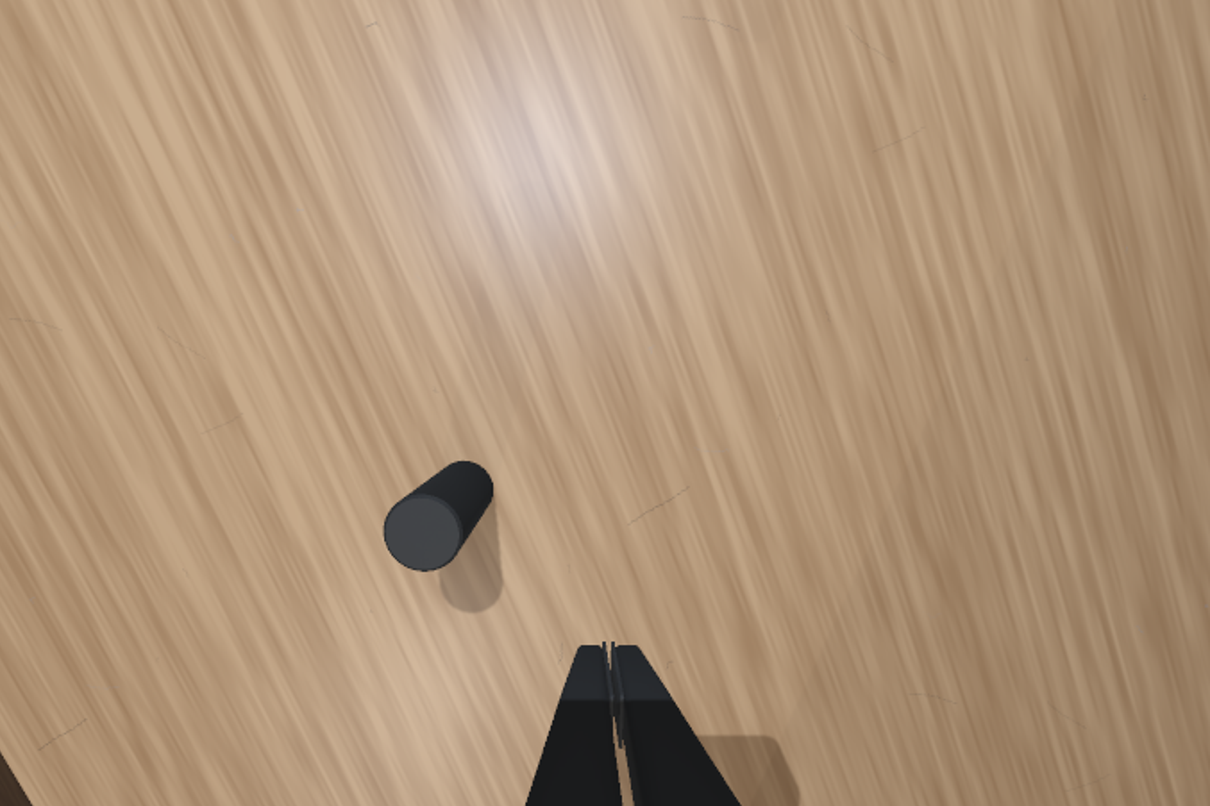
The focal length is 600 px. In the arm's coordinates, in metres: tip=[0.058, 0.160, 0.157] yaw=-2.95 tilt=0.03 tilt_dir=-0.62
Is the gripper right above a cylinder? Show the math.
Cylinder: pixel (438, 517)
Spot straight below the gripper: (593, 527)
Gap right in the image ≈ -0.045 m
Gap up in the image ≈ 0.020 m
Image right, in the arm's axes = (cos(yaw), sin(yaw)) = (cos(-2.95), sin(-2.95)) = (-0.982, -0.190)
Image up, in the arm's axes = (-sin(yaw), cos(yaw)) = (0.190, -0.982)
Move = gap right × image right + gap up × image up = -0.045 × (-0.982, -0.190) + 0.020 × (0.190, -0.982) = (0.048, -0.011) m
New position = tip + move = (0.058, 0.160) + (0.048, -0.011) = (0.106, 0.149) m
Length of the move = √(0.048² + (-0.011)²) = 0.049 m
Lined up (within 0.02 m)? 0.049 ≥ 0.02, so no
